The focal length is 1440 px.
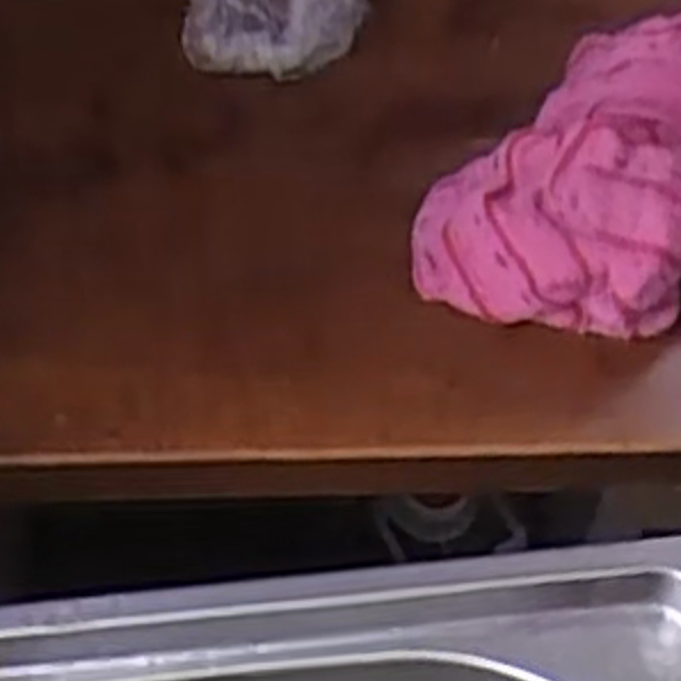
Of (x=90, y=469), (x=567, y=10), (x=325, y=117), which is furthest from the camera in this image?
(x=567, y=10)

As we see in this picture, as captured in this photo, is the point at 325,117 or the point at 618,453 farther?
the point at 325,117

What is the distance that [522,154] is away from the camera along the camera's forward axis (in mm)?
512

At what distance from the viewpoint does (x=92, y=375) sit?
0.506 metres

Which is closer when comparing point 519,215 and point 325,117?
point 519,215

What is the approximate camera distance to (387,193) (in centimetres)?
55.1

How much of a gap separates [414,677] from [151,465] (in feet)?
0.409

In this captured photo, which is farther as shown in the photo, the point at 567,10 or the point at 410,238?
the point at 567,10

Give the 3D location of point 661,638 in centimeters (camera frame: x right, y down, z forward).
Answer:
(11.3, 10.5, 49.9)

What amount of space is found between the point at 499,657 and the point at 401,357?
111 millimetres

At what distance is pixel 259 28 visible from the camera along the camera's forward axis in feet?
1.793

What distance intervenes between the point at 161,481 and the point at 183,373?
0.038 meters

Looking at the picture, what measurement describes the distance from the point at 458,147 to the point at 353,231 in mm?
58

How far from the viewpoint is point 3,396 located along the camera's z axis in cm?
50.1

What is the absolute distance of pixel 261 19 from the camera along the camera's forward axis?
0.543 metres

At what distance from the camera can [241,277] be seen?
0.531 m

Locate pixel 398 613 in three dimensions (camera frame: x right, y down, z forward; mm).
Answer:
(21, 97, 503)

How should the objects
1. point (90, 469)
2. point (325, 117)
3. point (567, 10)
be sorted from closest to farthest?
point (90, 469)
point (325, 117)
point (567, 10)

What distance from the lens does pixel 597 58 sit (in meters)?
0.531

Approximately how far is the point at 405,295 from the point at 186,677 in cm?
16.1

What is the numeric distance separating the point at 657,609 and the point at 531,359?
0.099 meters

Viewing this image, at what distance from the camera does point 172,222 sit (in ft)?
1.752

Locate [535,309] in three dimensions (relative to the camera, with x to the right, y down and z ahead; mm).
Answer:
(68, -11, 500)
